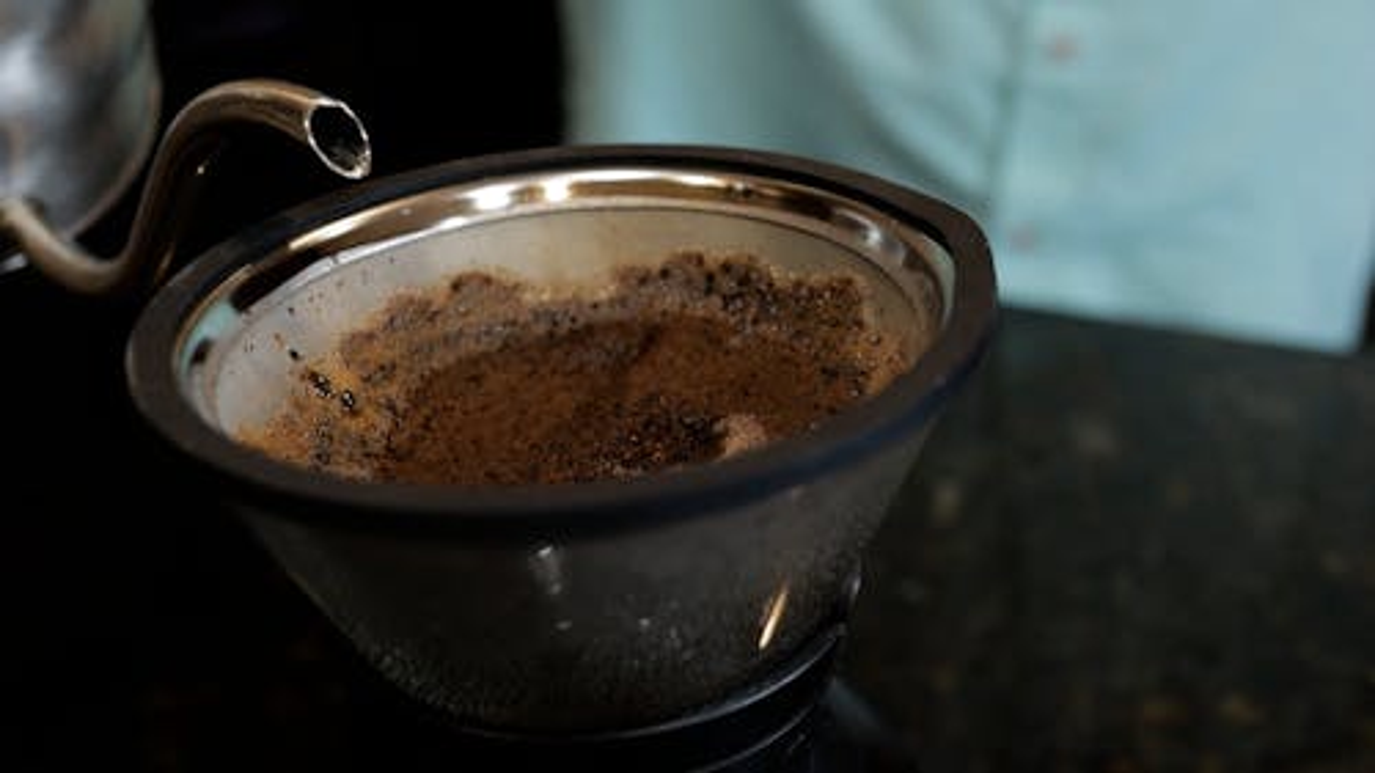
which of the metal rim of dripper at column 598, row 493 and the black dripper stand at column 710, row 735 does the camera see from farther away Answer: The black dripper stand is more distant.
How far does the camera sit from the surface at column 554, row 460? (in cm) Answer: I'd say 34.6 centimeters.
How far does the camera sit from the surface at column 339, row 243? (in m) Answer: Estimated at 0.353 meters.
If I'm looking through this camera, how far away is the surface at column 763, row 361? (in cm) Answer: The camera is 36.2 centimeters from the surface at column 763, row 361.
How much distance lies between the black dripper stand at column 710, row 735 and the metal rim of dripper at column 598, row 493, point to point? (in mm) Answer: approx 62 millimeters
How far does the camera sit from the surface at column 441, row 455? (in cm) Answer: Looks like 34.7 centimeters.
